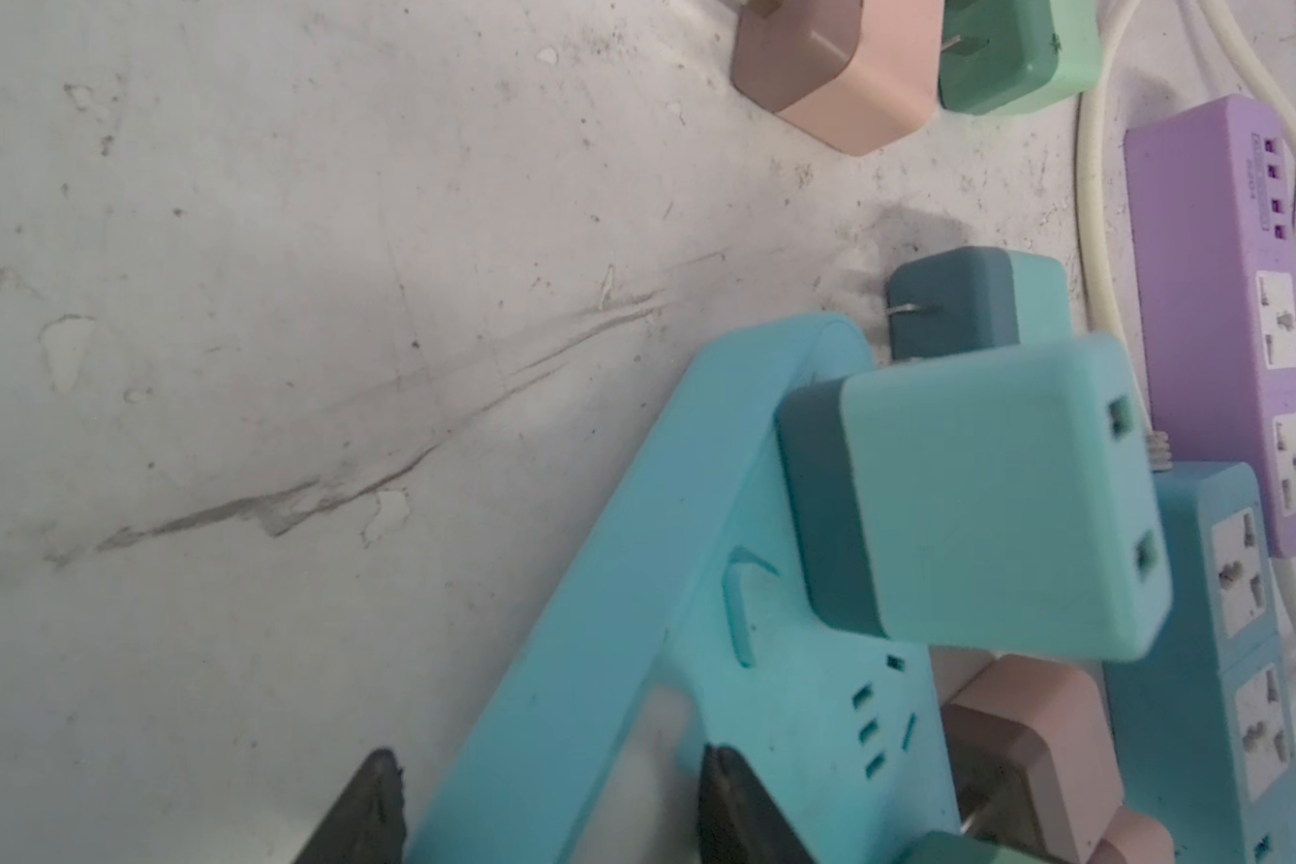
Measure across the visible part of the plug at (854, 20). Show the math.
True span ~ 5.1 cm
Opposite edges: (740, 15), (940, 24)
Span in the image = sqrt((940 - 740)**2 + (24 - 15)**2) = 200 px
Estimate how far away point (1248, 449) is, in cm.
23.4
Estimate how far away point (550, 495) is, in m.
0.138
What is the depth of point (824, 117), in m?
0.168
